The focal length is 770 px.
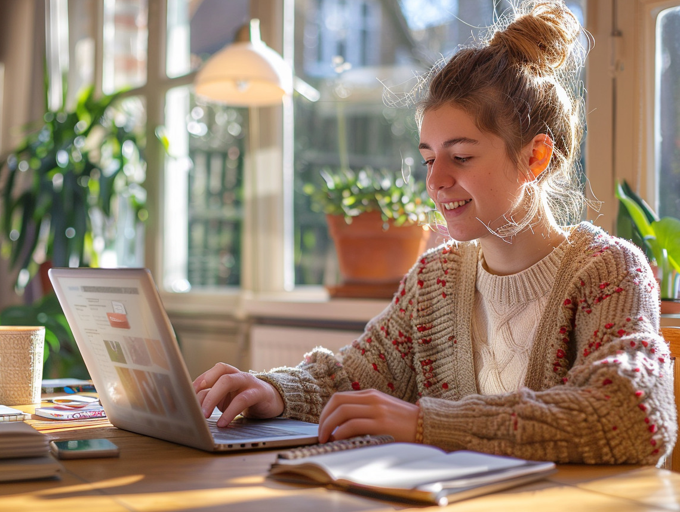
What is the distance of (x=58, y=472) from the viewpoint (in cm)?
80

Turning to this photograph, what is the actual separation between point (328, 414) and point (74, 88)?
12.3ft

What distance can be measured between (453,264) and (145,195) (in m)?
2.34

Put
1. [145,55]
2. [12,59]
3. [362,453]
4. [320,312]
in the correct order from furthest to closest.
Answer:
[12,59] > [145,55] > [320,312] > [362,453]

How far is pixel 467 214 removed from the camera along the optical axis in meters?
1.25

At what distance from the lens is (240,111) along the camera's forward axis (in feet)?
10.0

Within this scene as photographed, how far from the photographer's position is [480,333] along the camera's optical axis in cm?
134

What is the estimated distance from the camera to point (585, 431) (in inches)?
33.4

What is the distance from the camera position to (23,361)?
1.25 metres

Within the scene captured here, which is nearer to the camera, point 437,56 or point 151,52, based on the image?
point 437,56

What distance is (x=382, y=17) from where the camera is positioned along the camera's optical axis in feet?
8.71

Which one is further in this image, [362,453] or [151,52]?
[151,52]

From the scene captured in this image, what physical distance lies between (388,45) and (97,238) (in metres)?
1.71

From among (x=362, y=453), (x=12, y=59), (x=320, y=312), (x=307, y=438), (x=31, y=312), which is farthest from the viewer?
(x=12, y=59)

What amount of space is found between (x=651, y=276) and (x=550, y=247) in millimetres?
202

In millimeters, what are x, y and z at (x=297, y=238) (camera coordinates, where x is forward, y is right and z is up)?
(2914, -162, 66)

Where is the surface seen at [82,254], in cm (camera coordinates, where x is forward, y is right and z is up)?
(324, -108, 1)

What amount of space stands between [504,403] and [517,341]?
401mm

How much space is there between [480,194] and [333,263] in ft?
5.31

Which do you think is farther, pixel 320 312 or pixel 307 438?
pixel 320 312

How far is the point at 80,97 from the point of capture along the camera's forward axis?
347cm

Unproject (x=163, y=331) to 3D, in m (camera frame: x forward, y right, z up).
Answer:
(0.84, -0.19, -0.08)

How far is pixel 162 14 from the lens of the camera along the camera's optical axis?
3439 mm
